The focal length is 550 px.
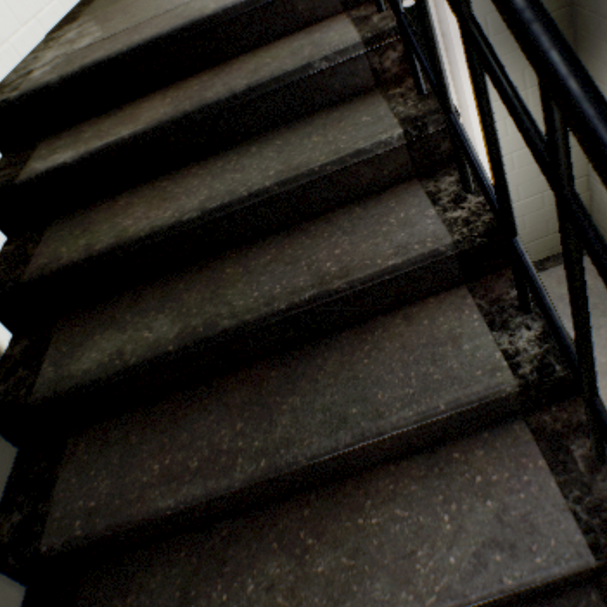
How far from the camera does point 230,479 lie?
136 centimetres

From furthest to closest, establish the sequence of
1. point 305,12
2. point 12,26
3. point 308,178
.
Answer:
point 12,26, point 305,12, point 308,178

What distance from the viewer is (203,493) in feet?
4.50

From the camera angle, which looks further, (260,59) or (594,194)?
(594,194)

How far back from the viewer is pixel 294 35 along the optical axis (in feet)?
5.88

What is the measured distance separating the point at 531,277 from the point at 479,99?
0.40 metres

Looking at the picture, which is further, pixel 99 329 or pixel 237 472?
pixel 99 329

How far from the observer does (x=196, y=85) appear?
1.79 m

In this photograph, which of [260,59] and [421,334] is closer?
[421,334]

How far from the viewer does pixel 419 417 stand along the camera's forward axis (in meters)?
1.28

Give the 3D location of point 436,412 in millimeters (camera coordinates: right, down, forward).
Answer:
(301, 231, 1269)

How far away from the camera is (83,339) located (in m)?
1.65

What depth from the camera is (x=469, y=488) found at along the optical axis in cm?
131

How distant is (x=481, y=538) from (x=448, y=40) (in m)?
3.44

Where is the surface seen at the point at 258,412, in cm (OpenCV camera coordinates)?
(-11, 26, 146)

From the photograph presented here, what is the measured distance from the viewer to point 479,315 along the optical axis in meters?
1.38

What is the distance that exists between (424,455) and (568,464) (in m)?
0.32

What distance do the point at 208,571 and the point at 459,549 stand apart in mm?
593

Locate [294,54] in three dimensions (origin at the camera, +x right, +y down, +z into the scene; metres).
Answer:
(-0.02, -0.80, 1.66)

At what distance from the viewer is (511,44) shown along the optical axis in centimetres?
365

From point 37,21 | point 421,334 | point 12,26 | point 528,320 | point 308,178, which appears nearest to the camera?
point 528,320

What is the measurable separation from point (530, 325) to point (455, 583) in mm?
563

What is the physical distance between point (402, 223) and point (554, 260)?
4.12 metres
